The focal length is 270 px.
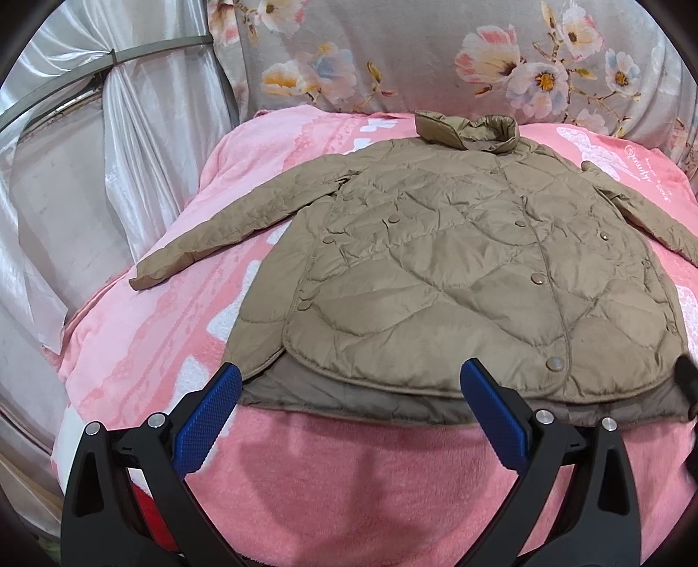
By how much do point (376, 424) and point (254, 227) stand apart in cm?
31.8

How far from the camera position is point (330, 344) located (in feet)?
0.619

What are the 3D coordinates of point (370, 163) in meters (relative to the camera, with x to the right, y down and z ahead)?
(0.037, -0.208, 0.433)

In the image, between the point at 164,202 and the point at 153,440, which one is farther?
the point at 164,202

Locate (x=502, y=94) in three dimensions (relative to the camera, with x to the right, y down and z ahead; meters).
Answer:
(0.411, -0.504, 0.494)

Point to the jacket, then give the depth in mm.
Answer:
(436,271), 226 mm

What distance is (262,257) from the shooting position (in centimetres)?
34.4

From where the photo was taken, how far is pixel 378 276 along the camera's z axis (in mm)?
237

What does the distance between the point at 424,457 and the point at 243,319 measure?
20.7cm

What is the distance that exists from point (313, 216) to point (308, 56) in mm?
588

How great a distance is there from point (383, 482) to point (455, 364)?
3.75 inches

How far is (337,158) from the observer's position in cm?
47.9

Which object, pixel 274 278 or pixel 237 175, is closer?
pixel 274 278

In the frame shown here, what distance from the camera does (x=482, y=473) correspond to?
0.425 feet

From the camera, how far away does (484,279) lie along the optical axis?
20.3cm

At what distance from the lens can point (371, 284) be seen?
22.9 cm

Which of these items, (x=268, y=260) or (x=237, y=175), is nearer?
(x=268, y=260)

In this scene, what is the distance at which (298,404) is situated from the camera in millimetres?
177
